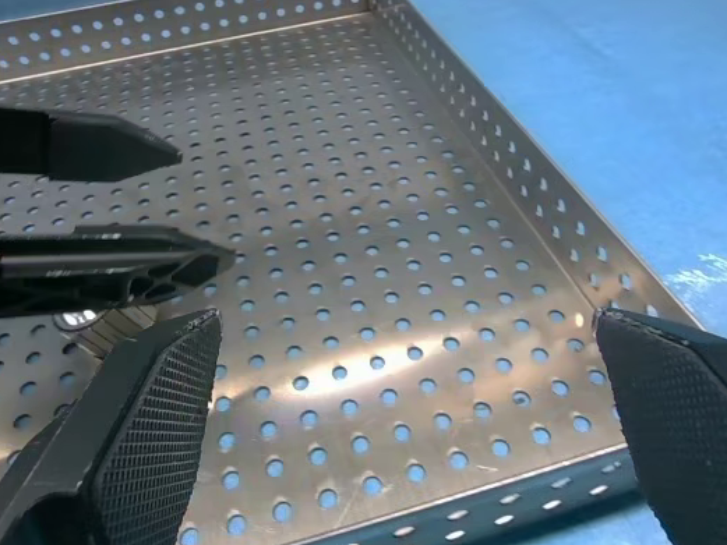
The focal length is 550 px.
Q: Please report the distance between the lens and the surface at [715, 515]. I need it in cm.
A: Approx. 7.3 cm.
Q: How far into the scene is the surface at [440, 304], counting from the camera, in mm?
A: Approx. 230 mm.
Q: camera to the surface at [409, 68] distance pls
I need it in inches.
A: Approx. 14.5 in.
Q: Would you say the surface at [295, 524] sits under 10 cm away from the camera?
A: Nope.
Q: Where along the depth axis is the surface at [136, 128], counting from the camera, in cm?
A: Approx. 22.7 cm.
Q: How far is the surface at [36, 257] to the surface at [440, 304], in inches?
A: Approx. 5.8 in.
